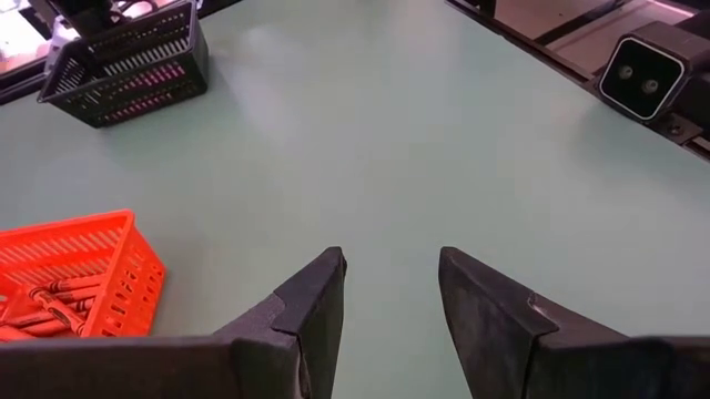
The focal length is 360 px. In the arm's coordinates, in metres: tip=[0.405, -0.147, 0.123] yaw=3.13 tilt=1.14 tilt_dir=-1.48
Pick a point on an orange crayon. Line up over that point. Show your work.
Orange crayon: pixel (72, 320)
Spot straight below the gripper: (424, 383)
Offset right in the image ~ -0.215 m
Offset up in the image ~ 0.044 m
Image right, in the arm's axes = (cos(yaw), sin(yaw)) = (cos(3.13), sin(3.13)) = (-1.000, 0.012)
Image up, in the arm's axes = (-sin(yaw), cos(yaw)) = (-0.012, -1.000)
Move = offset right * image right + offset up * image up = -0.215 * (-1.000, 0.012) + 0.044 * (-0.012, -1.000) = (0.214, -0.047) m
Target = tip + move = (0.405, -0.147) + (0.214, -0.047) = (0.619, -0.194) m
Length of the move = sqrt(0.214**2 + (-0.047)**2) = 0.219 m
Already lined up (within 0.02 m)? 0.219 >= 0.02, so no
